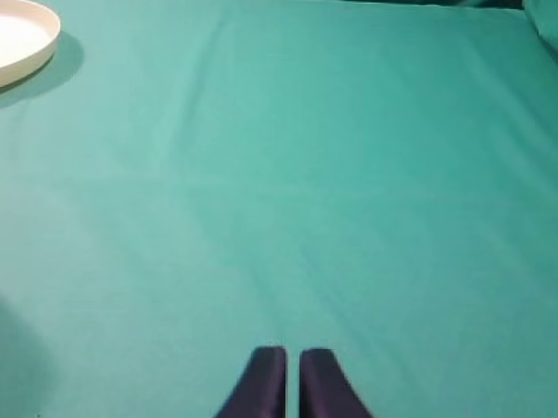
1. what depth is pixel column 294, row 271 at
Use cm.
about 33.5 centimeters
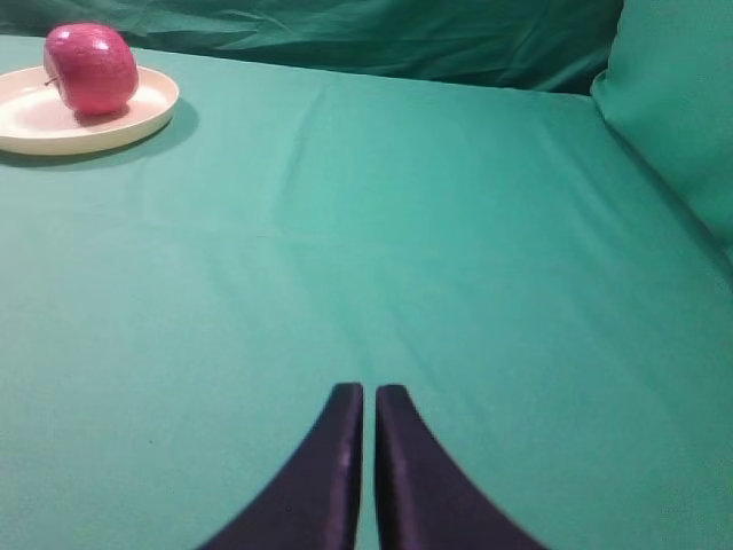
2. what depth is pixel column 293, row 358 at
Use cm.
about 30.9 centimeters
